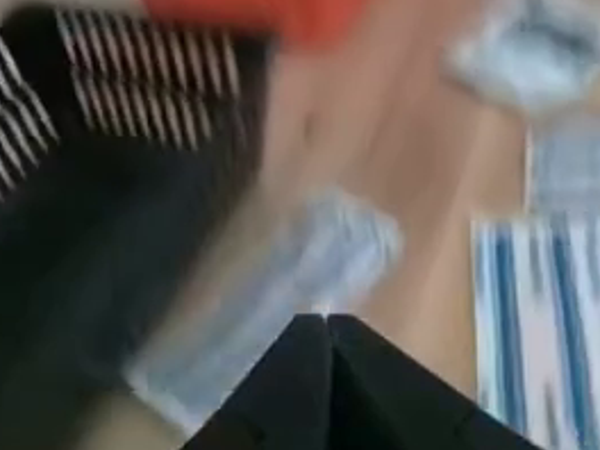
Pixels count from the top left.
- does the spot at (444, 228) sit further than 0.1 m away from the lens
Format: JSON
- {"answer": true}
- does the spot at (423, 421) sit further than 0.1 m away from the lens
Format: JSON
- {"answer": false}
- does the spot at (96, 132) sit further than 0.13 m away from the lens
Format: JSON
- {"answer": true}
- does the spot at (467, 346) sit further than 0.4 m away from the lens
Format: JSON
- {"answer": false}
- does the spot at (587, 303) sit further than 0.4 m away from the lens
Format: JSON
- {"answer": false}
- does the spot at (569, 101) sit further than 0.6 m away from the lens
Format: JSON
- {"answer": false}
